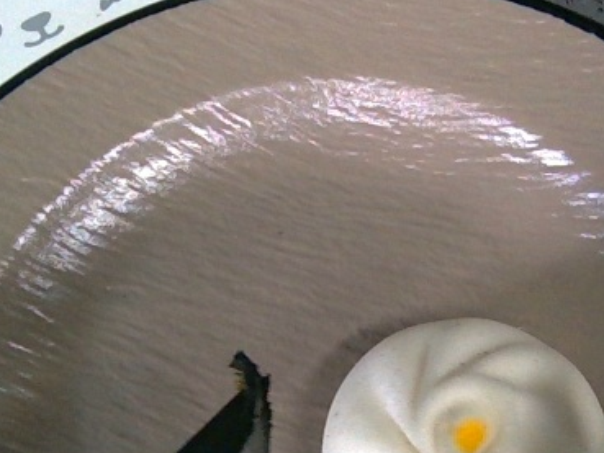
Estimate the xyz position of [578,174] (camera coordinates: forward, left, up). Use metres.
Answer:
(0.150, -0.066, 0.013)

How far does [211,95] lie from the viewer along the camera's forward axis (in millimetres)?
177

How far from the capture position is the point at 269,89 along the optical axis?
17.6 centimetres

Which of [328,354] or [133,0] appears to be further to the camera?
[133,0]

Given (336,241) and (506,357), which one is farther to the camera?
(336,241)

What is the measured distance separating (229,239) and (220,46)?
0.05m

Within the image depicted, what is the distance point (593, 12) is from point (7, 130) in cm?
18.7

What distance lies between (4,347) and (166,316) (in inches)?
1.43

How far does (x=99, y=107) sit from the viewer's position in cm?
17.5

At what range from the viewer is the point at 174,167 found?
0.18 m

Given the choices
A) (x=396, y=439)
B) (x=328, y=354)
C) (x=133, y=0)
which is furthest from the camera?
(x=133, y=0)

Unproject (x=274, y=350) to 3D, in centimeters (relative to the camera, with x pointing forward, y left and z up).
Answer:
(15.5, 0.6, -2.9)

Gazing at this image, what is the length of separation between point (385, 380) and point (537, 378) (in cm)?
2.8

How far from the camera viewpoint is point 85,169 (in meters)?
0.17

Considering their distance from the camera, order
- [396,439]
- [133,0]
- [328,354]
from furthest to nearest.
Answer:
[133,0] → [328,354] → [396,439]

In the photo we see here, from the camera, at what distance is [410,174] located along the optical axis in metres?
0.17

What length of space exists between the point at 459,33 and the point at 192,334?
10.0 centimetres

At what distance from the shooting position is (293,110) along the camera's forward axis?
17.5 centimetres

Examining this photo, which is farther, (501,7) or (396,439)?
(501,7)

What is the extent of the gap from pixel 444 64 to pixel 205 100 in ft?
0.20

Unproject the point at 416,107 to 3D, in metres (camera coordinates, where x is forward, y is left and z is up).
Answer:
(0.169, -0.030, 0.031)

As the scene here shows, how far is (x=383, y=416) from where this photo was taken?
0.373 ft

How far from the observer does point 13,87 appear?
17.6 cm
